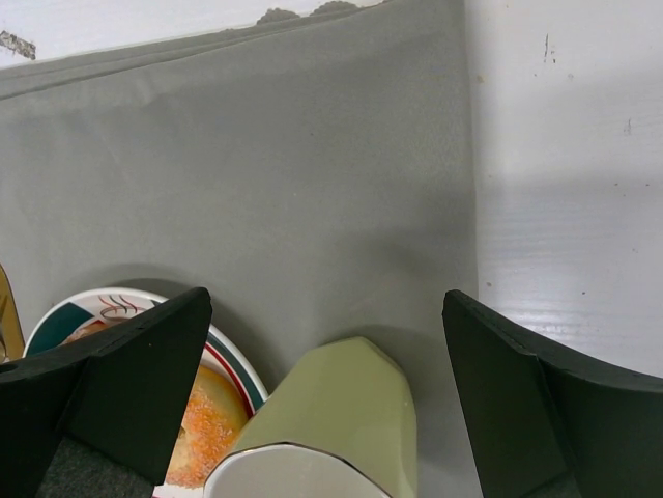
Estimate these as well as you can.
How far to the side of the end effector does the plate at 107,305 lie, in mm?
Left by 147 mm.
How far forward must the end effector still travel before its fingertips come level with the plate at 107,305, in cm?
5.7 cm.
